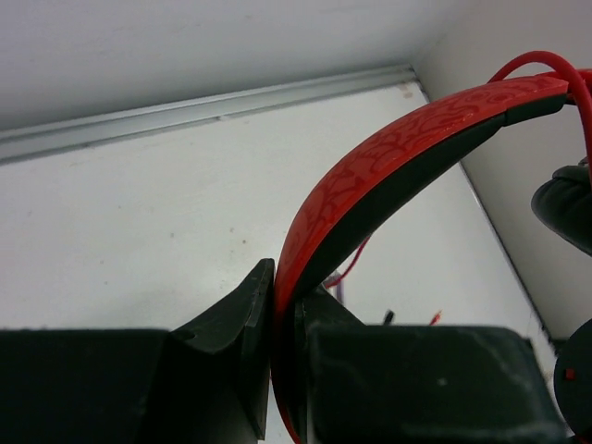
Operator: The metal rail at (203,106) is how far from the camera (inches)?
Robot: 24.5 in
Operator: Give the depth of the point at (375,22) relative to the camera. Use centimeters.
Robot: 66.2 cm
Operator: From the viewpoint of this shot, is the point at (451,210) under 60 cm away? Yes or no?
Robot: no
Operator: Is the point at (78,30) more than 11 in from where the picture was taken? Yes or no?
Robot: yes
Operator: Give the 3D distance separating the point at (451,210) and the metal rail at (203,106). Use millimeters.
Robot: 533 mm
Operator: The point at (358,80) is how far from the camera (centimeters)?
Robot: 77.8 cm
